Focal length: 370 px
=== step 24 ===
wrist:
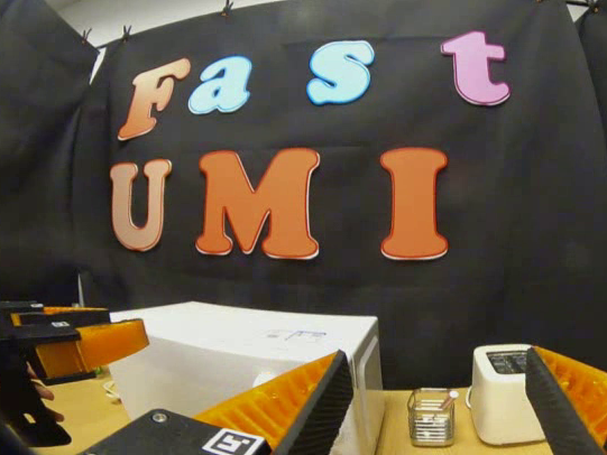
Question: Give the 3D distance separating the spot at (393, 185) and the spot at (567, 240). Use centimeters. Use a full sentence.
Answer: The distance from the spot at (393, 185) to the spot at (567, 240) is 45.3 cm.

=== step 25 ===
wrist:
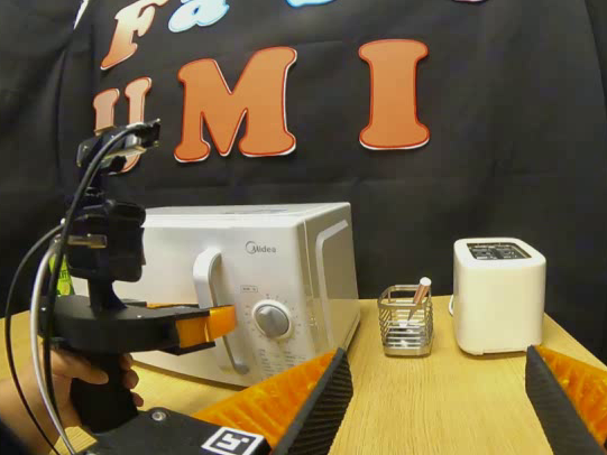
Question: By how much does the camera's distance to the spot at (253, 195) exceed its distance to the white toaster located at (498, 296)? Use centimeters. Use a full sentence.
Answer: Along the optical axis, the spot at (253, 195) is offset behind the white toaster located at (498, 296) by 49.1 cm.

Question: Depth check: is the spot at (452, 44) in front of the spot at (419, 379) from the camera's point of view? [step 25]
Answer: No.

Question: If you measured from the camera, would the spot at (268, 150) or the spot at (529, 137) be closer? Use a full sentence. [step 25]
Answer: Out of the spot at (268, 150) and the spot at (529, 137), closest to the camera is the spot at (529, 137).

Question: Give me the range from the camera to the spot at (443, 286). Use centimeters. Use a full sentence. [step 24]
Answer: Judging by eye, the spot at (443, 286) is 77.0 cm from the camera.

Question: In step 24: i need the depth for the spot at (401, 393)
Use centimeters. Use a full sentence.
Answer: Seen from the camera, the spot at (401, 393) lies at a depth of 70.2 cm.

